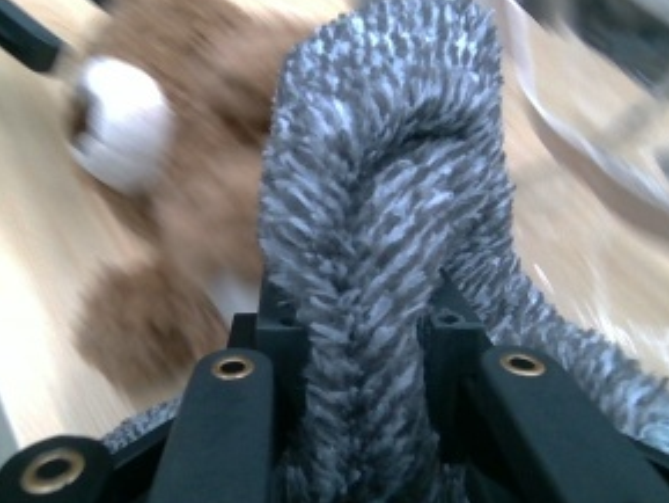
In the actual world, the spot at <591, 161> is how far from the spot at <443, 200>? 15.7 in
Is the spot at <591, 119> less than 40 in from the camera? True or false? True
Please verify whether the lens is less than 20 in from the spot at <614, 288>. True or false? True
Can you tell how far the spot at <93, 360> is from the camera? 9.8 in
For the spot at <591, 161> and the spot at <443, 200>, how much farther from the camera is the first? 13.5 in
